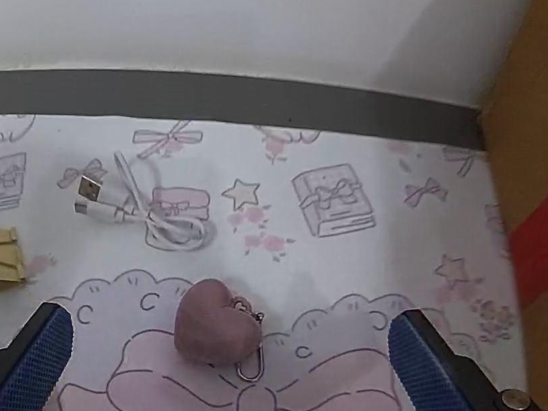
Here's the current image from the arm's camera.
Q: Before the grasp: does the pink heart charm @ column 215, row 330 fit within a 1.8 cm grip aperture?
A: no
